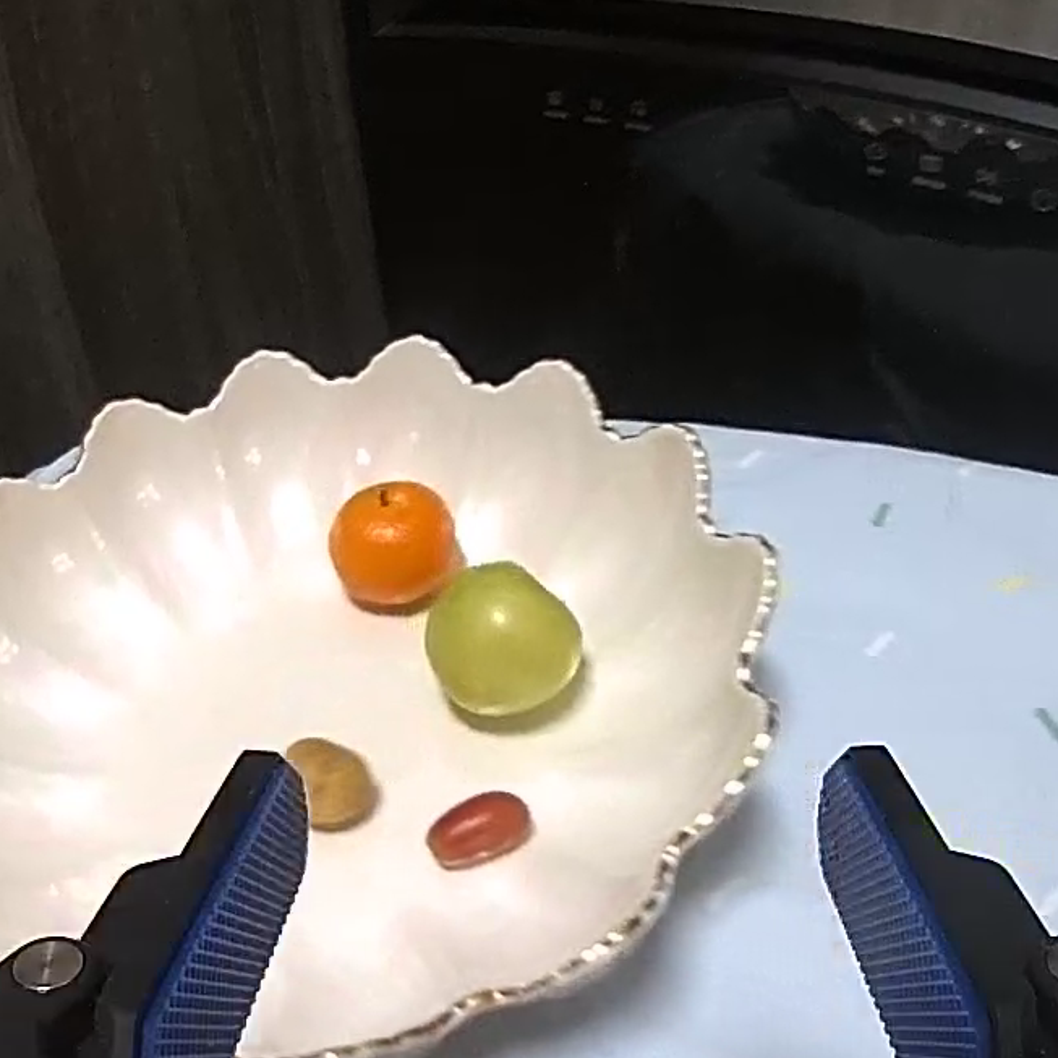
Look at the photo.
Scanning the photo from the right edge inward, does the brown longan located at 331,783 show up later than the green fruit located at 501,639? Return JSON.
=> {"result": "yes"}
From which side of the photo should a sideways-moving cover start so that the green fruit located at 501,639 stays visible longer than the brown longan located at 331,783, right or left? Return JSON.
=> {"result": "left"}
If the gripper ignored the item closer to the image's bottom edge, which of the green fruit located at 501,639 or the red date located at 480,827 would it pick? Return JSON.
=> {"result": "the green fruit"}
